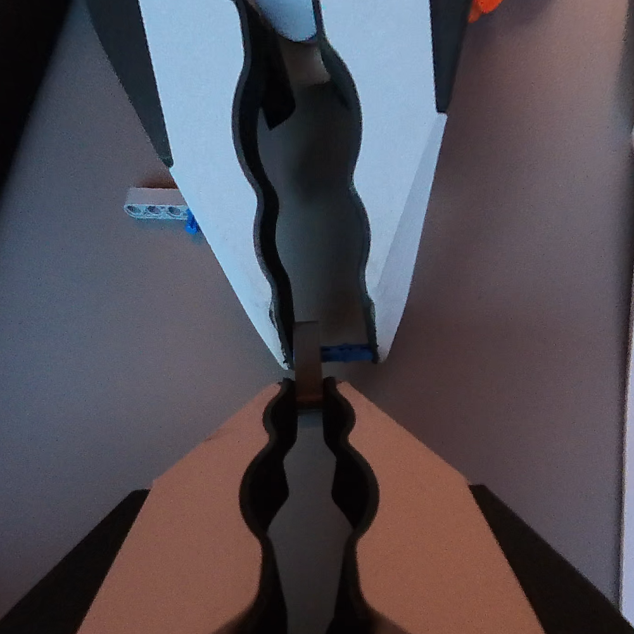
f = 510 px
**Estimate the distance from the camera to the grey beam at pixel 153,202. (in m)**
0.207 m

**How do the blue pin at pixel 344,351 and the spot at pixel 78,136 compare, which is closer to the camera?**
the blue pin at pixel 344,351

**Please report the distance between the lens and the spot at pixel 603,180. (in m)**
0.201 m

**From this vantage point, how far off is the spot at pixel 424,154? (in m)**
0.139 m

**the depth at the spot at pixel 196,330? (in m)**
0.186 m

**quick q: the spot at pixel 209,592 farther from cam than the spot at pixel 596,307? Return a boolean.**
false

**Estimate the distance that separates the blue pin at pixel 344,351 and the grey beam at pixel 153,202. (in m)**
0.101 m

